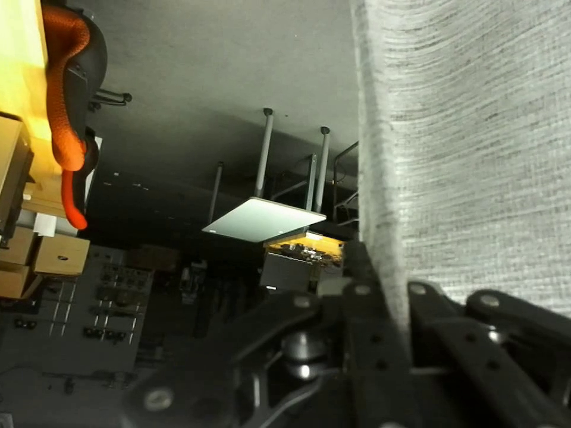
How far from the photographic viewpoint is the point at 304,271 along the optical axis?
4.216 m

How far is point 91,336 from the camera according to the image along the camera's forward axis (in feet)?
25.674

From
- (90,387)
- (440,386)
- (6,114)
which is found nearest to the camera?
(440,386)

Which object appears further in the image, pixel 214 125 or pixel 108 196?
pixel 108 196

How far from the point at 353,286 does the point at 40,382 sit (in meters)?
8.853

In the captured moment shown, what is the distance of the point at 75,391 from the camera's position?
24.709 feet

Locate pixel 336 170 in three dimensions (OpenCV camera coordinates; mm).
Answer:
(452, -384, 3888)

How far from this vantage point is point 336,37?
2305 mm

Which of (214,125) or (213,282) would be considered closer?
(214,125)

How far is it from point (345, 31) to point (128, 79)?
5.166 feet

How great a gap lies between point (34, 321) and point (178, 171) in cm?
505.2

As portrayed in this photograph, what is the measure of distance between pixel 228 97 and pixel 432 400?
3091 millimetres

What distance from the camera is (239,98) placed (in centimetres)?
302.2

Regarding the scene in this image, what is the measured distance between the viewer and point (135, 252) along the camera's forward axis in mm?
8436

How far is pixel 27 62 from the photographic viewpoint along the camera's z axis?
1511 mm

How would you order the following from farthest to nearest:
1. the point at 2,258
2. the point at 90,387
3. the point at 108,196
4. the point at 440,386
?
the point at 90,387
the point at 108,196
the point at 2,258
the point at 440,386

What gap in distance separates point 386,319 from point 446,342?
1.6cm

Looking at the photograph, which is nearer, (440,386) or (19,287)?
(440,386)

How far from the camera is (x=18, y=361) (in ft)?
24.199

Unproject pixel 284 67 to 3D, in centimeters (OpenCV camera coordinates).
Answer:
(-0.9, -87.9, 261.7)

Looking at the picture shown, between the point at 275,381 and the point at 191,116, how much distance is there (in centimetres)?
342.2

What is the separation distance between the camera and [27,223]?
3.595 metres

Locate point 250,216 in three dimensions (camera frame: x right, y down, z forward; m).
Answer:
(-0.275, 0.016, 3.383)
